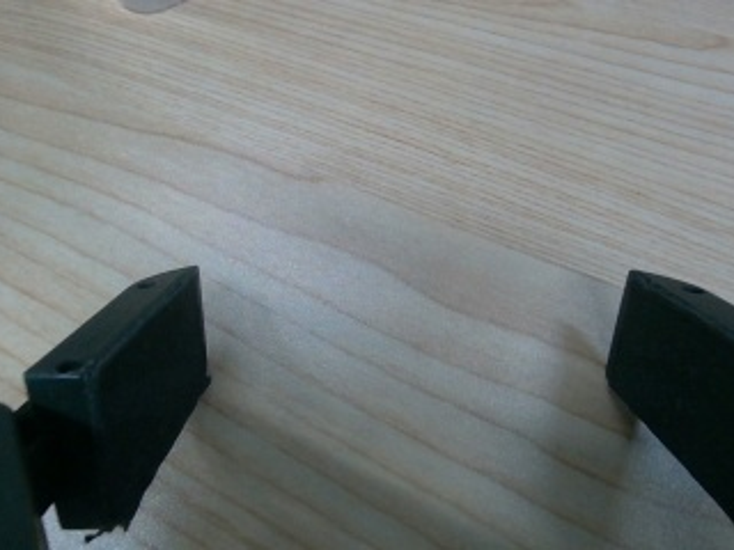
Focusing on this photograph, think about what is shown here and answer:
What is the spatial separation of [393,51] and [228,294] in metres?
0.088

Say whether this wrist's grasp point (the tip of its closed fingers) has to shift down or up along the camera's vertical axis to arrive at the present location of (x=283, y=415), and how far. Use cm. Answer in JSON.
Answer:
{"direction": "down", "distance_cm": 1.9}

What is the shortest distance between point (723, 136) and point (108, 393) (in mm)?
154

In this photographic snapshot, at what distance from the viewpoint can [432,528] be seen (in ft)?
0.294

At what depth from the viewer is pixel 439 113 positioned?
0.443 feet

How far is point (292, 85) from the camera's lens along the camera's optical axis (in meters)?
0.139

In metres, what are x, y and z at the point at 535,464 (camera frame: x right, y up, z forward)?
(0.032, -0.036, 0.095)

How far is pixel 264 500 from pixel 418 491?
2.8 cm

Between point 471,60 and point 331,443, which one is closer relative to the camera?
point 331,443

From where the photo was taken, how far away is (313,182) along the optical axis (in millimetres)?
124

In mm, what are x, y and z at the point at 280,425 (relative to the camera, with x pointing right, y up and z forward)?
(-17, -30, 97)

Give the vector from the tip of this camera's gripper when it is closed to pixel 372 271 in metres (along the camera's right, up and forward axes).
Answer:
(-0.005, 0.009, 0.001)

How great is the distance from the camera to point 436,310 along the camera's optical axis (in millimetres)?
109

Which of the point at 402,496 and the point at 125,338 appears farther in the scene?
the point at 402,496

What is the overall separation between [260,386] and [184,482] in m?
0.022

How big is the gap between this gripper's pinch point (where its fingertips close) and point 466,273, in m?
0.018

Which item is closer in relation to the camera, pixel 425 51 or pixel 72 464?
pixel 72 464

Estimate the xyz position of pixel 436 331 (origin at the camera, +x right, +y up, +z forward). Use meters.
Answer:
(0.015, -0.012, 0.107)

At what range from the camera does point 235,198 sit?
0.122 metres

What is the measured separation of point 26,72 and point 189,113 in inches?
2.07

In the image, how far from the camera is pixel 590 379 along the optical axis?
102 mm

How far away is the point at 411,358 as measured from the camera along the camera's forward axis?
10.4 centimetres

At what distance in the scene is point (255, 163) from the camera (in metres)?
0.127

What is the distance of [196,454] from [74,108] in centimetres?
10.2

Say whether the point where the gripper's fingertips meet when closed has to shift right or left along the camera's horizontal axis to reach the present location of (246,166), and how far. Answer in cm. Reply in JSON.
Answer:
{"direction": "left", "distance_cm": 3.7}

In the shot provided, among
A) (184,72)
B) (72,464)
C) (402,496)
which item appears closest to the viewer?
(72,464)

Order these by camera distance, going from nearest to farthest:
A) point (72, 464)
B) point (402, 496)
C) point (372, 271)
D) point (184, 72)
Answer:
point (72, 464) → point (402, 496) → point (372, 271) → point (184, 72)
